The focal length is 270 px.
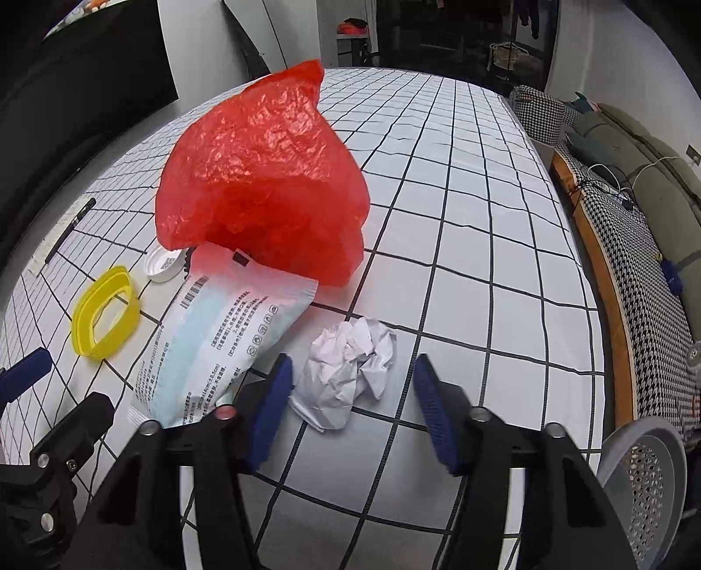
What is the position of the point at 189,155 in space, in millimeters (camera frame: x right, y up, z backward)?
(-64, 56, -80)

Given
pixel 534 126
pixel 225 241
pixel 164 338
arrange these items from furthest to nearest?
pixel 534 126
pixel 225 241
pixel 164 338

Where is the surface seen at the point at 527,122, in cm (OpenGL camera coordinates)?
(86.5, 86.8, -89.8)

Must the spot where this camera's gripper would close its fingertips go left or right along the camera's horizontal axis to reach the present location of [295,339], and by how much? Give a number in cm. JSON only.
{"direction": "left", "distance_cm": 3.1}

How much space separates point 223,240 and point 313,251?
45 millimetres

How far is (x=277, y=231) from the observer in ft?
0.34

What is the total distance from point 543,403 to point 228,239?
0.18m

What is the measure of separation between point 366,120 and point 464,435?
0.38 meters

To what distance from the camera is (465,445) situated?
0.211 ft

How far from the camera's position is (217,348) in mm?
99

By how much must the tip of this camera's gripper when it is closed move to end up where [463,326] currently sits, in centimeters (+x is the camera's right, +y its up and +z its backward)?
(5.9, 2.2, -0.8)

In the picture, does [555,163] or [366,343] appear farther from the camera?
[555,163]

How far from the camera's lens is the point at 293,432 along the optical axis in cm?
11.1

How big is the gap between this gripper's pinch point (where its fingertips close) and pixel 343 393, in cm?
3.1

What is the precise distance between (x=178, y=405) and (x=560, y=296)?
0.23m

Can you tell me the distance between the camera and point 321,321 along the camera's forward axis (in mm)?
143

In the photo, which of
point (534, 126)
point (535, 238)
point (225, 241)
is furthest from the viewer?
point (534, 126)

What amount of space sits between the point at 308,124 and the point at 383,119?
30.4 centimetres

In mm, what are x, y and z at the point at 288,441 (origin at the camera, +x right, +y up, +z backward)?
(-29, -65, -109)

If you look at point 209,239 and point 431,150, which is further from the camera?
point 431,150

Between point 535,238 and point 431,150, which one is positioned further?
point 431,150

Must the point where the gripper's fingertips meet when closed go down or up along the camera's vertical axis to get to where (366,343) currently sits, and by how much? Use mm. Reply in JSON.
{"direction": "up", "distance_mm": 18}

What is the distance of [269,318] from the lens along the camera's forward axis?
110 mm

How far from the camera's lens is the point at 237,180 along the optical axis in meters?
0.08

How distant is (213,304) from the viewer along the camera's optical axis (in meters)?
0.11

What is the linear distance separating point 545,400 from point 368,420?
96 mm

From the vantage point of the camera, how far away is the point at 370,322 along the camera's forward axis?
0.391 ft
